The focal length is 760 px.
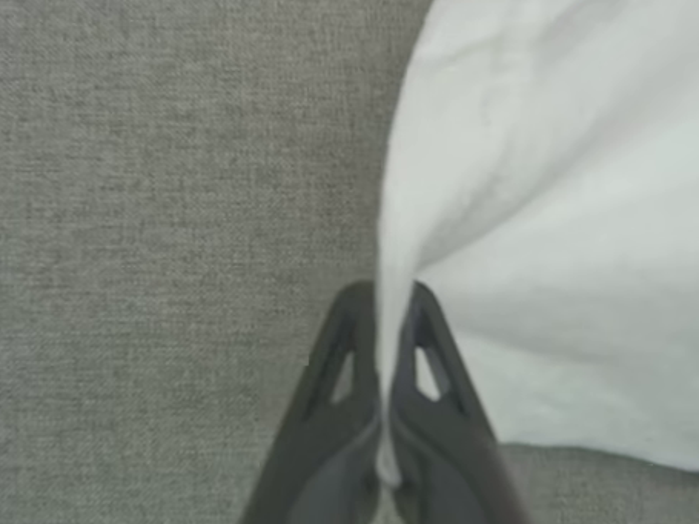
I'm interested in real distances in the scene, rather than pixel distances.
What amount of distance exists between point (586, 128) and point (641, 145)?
10 millimetres

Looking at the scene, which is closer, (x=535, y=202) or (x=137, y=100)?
(x=535, y=202)

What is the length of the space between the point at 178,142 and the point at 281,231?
0.101 feet

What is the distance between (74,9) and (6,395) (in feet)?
0.288

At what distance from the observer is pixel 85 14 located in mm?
171

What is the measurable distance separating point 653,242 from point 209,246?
0.303 ft

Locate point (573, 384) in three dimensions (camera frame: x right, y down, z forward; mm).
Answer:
(43, 24, 145)

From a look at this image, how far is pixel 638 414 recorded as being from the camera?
15.1 centimetres

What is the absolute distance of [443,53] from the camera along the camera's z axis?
0.132 metres

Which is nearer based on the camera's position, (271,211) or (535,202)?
(535,202)

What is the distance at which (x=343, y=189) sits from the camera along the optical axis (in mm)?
172

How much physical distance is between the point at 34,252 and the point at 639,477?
0.148 meters

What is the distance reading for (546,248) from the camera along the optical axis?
0.415ft

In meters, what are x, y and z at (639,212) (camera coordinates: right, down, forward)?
(0.050, -0.009, 0.128)

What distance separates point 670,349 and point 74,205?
127 millimetres

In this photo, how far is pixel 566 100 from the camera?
131 millimetres

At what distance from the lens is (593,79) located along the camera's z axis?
0.133 metres

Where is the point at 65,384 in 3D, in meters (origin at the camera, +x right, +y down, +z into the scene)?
(-0.061, 0.026, 0.162)

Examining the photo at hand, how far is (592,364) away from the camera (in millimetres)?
141

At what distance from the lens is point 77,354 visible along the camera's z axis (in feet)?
0.533
